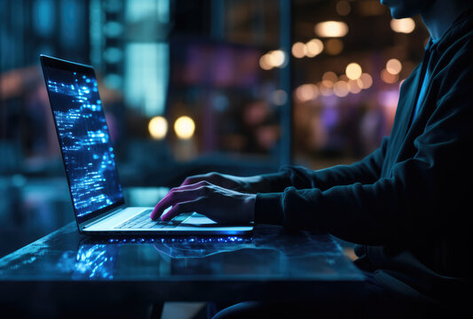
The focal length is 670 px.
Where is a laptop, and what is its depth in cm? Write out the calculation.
Location: (102, 163)
Endpoints: (40, 57), (157, 234)
Apparent size = √((157 − 40)² + (234 − 57)²) = 212 px
Physical size ≈ 29.0 cm
Depth = focal length × physical size / apparent size = 670 × 29.0 / 212 = 91.7 cm
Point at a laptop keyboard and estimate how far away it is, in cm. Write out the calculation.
Location: (151, 223)
Endpoints: (114, 227), (190, 214)
Apparent size = √((190 − 114)² + (227 − 214)²) = 77 px
Physical size ≈ 10.2 cm
Depth = focal length × physical size / apparent size = 670 × 10.2 / 77 = 88.8 cm
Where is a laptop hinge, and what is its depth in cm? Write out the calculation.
Location: (99, 218)
Endpoints: (79, 228), (123, 207)
Apparent size = √((123 − 79)² + (228 − 207)²) = 49 px
Physical size ≈ 6.6 cm
Depth = focal length × physical size / apparent size = 670 × 6.6 / 49 = 90.2 cm
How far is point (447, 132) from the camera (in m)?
0.803
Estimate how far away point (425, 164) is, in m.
0.798
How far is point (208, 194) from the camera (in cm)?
84.3
